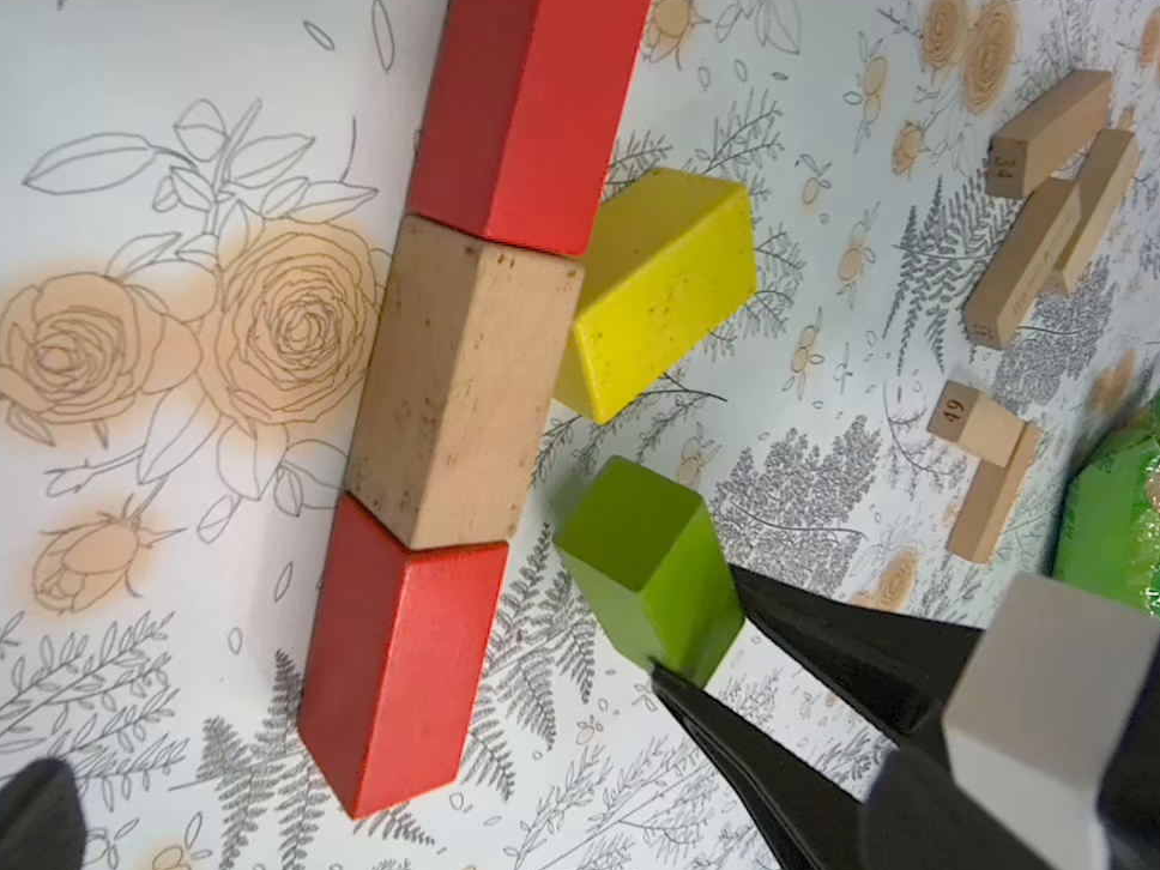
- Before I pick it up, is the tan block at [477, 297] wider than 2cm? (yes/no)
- Yes
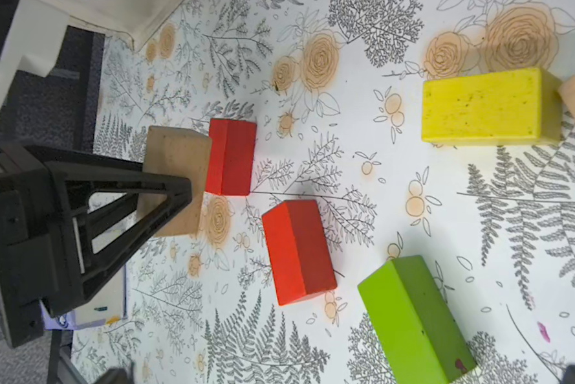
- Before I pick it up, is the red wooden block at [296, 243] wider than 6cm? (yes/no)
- No
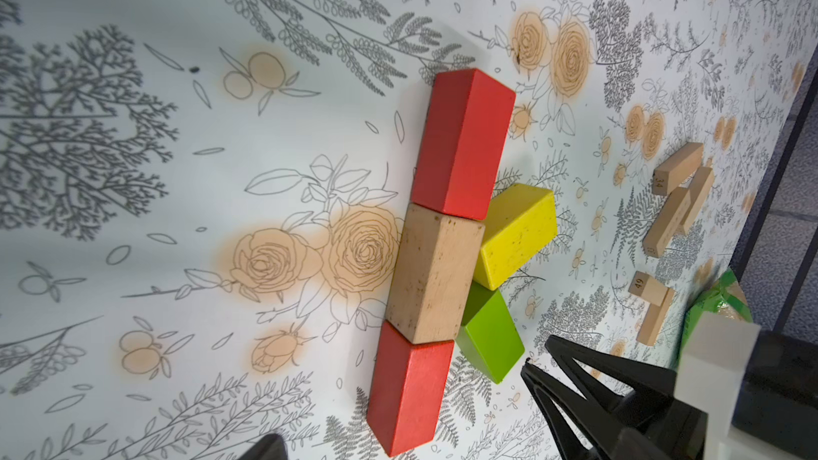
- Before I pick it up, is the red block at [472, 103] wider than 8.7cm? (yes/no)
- No
